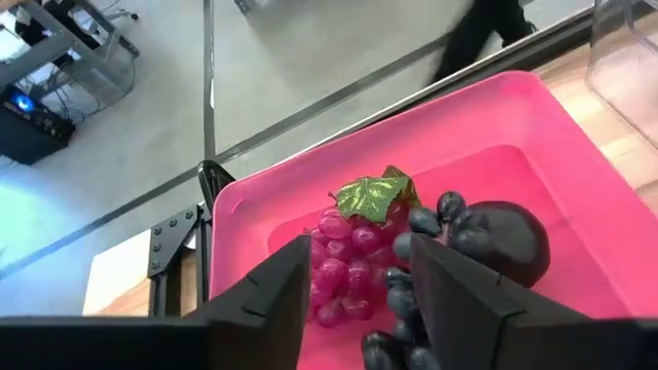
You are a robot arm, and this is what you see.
Work out whether the dark plum at pixel (x=502, y=239) or the spot at (x=542, y=120) is the more distant one. Use a full sentence.
Answer: Of the dark plum at pixel (x=502, y=239) and the spot at (x=542, y=120), the one farther from the camera is the spot at (x=542, y=120).
Is the spot at (x=519, y=227) more remote from the camera than the spot at (x=9, y=169)? Reply YES or NO.
Answer: NO
Identify the one closer to the camera: the spot at (x=109, y=75) or the spot at (x=592, y=53). Use a full sentence.
Answer: Measured from the camera, the closer of the spot at (x=109, y=75) and the spot at (x=592, y=53) is the spot at (x=592, y=53).
depth of the spot at (x=60, y=100)
Use a full sentence.
Answer: The estimated depth of the spot at (x=60, y=100) from the camera is 2775 mm.
From where this photo was taken, how far away is the spot at (x=524, y=306)? Use a full sentence.
Answer: The spot at (x=524, y=306) is at a depth of 62 mm.
Estimate the distance that separates the dark plum at pixel (x=502, y=239) and the spot at (x=109, y=75). Use a full sentence.
Answer: Measured in 3D, the distance from the dark plum at pixel (x=502, y=239) to the spot at (x=109, y=75) is 3243 mm.
Distance, the spot at (x=542, y=120) to the spot at (x=524, y=306)? Use a full sentence.
Answer: The 3D distance between the spot at (x=542, y=120) and the spot at (x=524, y=306) comes to 205 mm.
